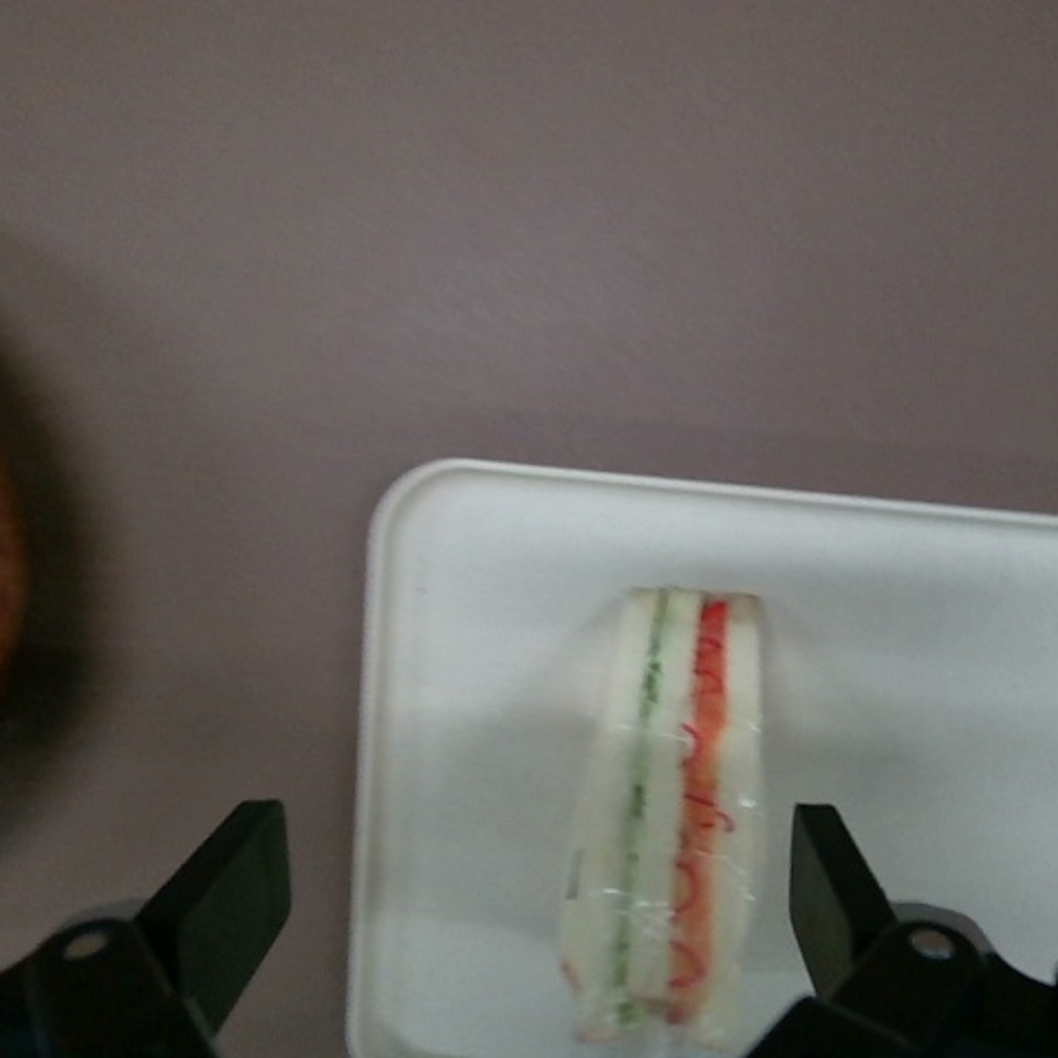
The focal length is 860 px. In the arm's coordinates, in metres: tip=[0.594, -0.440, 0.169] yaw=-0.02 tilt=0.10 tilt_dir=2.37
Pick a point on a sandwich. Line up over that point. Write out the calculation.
Sandwich: pixel (671, 838)
Going straight down, the gripper lands at: (606, 637)
Offset right in the image ≈ 0.024 m
Offset up in the image ≈ -0.047 m
Image right, in the arm's axes = (cos(yaw), sin(yaw)) = (cos(-0.02), sin(-0.02)) = (1.000, -0.020)
Image up, in the arm's axes = (-sin(yaw), cos(yaw)) = (0.020, 1.000)
Move = offset right × image right + offset up × image up = 0.024 × (1.000, -0.020) + (-0.047) × (0.020, 1.000) = (0.023, -0.047) m
Goal = tip + move = (0.594, -0.440) + (0.023, -0.047) = (0.617, -0.487) m
Distance to move = √(0.023² + (-0.047)²) = 0.052 m
Lined up to begin with (within 0.02 m)? 0.052 ≥ 0.02, so no
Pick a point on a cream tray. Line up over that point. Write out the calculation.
Cream tray: pixel (1045, 664)
Going straight down, the gripper lands at: (606, 637)
Offset right in the image ≈ 0.162 m
Offset up in the image ≈ -0.010 m
Image right, in the arm's axes = (cos(yaw), sin(yaw)) = (cos(-0.02), sin(-0.02)) = (1.000, -0.020)
Image up, in the arm's axes = (-sin(yaw), cos(yaw)) = (0.020, 1.000)
Move = offset right × image right + offset up × image up = 0.162 × (1.000, -0.020) + (-0.010) × (0.020, 1.000) = (0.162, -0.013) m
Goal = tip + move = (0.594, -0.440) + (0.162, -0.013) = (0.756, -0.453) m
Distance to move = √(0.162² + (-0.013)²) = 0.163 m
Lined up to begin with (within 0.02 m)? 0.163 ≥ 0.02, so no
